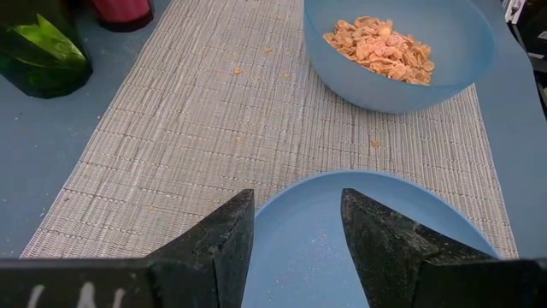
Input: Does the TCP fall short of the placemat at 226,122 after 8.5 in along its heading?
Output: No
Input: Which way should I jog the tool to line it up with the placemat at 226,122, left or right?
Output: Left
